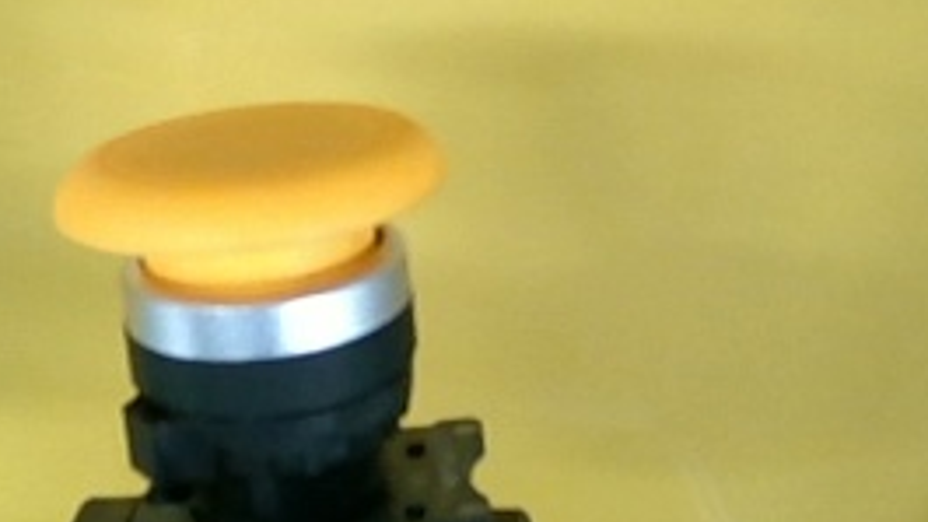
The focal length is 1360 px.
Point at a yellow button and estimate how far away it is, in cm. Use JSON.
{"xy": [239, 197], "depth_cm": 13.2}
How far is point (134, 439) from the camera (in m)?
0.140
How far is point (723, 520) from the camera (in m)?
0.264
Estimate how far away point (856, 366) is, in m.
0.252
